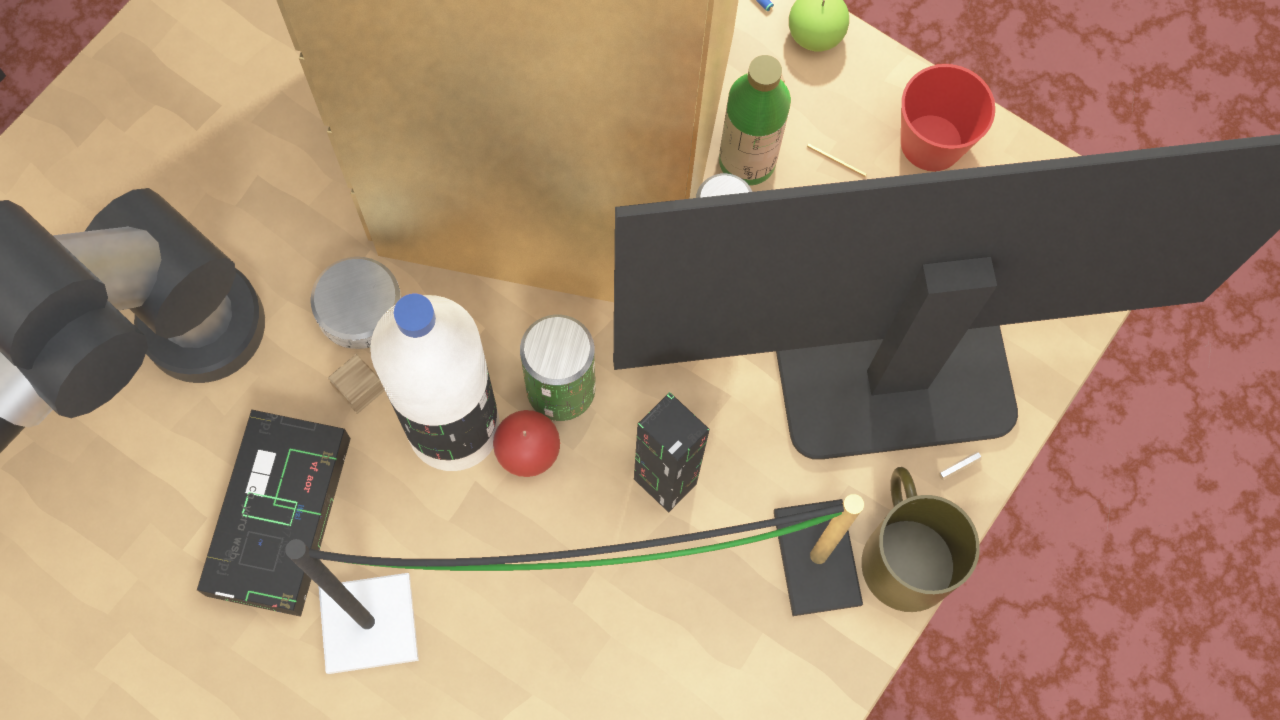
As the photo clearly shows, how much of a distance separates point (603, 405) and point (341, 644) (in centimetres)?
32.7

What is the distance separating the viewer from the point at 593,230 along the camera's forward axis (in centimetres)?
131.4

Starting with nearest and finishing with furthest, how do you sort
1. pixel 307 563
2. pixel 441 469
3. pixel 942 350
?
pixel 307 563 < pixel 942 350 < pixel 441 469

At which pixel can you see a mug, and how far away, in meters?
(919, 549), 1.396 meters

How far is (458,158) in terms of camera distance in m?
1.23

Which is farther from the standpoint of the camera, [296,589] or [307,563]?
[296,589]

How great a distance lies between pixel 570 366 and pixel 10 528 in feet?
1.79

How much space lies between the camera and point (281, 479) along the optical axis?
1372mm

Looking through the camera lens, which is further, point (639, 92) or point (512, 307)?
point (512, 307)

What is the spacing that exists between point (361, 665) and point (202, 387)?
31.3 cm

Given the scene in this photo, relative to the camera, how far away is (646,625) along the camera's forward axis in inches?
54.03

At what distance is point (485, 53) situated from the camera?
3.467 ft

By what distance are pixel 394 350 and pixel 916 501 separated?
1.575 ft

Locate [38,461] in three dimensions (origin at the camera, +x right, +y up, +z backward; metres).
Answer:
(-0.563, -0.095, -1.409)

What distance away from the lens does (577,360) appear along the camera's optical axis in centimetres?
132.3

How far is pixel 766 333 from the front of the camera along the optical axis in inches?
51.35

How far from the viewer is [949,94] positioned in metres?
1.51

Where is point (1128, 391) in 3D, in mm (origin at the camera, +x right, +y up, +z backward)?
(787, -51, -2425)
